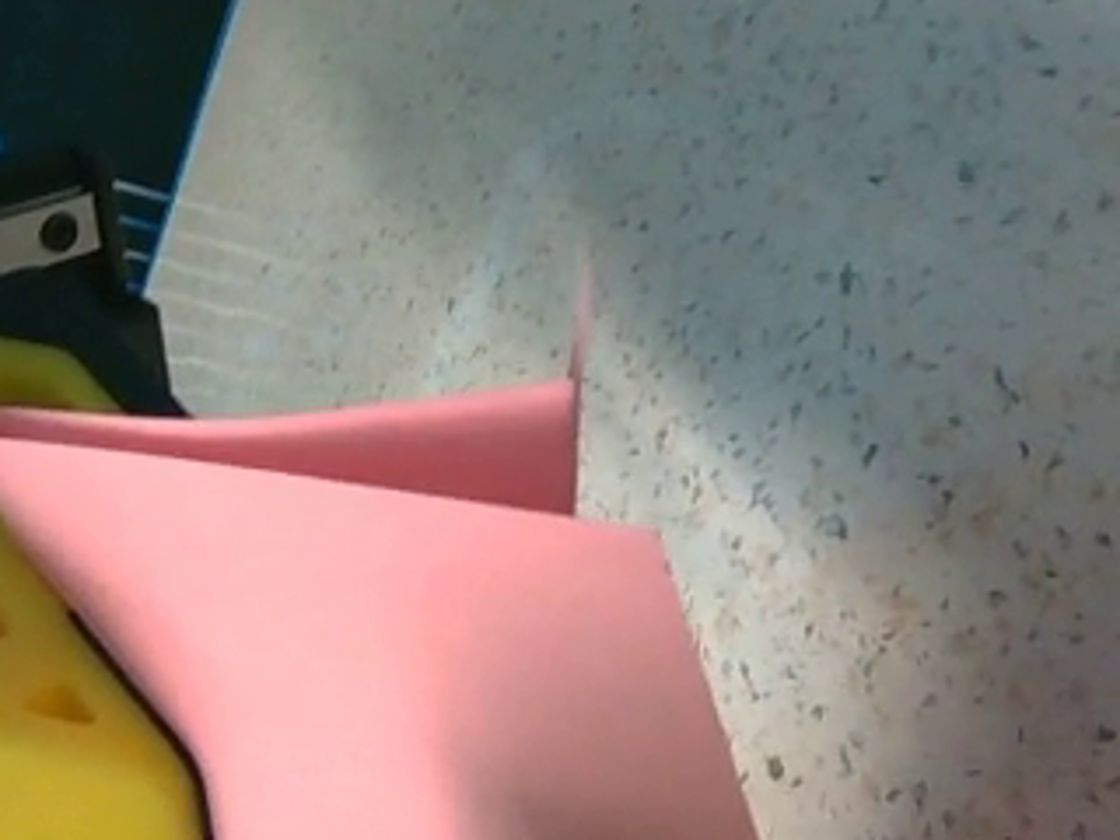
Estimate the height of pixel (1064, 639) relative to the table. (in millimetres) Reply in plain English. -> Its height is 0 mm.
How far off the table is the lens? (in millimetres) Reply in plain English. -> It's 130 mm up.
